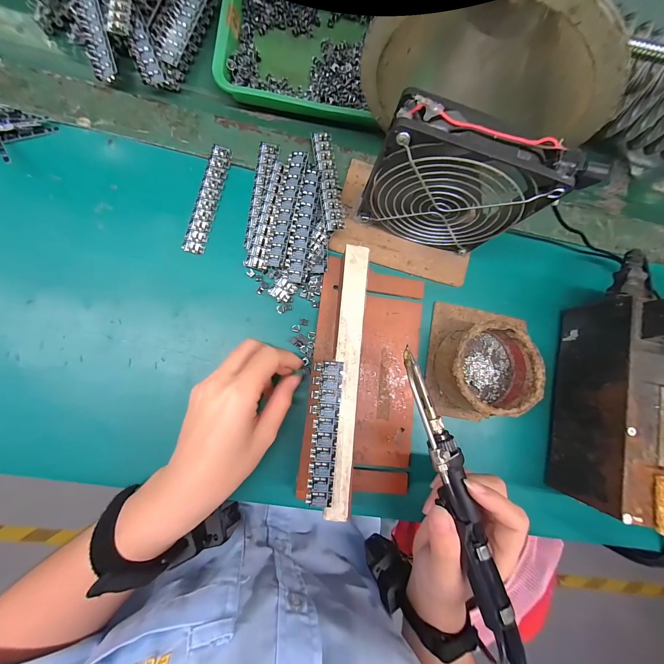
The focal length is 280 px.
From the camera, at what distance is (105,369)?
0.794 feet

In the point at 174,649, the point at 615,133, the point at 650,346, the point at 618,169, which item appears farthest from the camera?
the point at 618,169

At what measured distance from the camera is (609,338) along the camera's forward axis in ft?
0.803

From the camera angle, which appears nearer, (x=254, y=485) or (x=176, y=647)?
(x=176, y=647)

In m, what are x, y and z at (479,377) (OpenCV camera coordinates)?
(0.140, 0.043, 0.267)

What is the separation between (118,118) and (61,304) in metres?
0.184

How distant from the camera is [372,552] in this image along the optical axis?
0.944 feet

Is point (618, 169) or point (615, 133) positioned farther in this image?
point (618, 169)

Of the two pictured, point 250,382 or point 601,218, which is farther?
point 601,218

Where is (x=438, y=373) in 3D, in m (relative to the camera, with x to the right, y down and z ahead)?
(0.103, 0.040, 0.270)

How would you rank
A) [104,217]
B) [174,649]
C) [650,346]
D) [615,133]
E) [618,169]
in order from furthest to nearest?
[618,169] > [615,133] > [104,217] > [650,346] > [174,649]

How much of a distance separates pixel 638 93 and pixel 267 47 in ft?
1.210

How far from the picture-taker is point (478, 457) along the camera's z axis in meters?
0.288

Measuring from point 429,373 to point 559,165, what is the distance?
181 mm

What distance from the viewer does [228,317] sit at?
0.847ft

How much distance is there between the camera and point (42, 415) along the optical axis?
0.232m

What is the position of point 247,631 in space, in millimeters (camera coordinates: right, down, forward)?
(-53, 185, 173)

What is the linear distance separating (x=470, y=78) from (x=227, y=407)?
35.1cm

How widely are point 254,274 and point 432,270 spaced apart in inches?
6.96

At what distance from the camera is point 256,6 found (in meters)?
0.290

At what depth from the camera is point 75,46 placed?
0.272 meters

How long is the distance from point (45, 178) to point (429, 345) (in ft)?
1.272

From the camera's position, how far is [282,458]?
0.275 meters
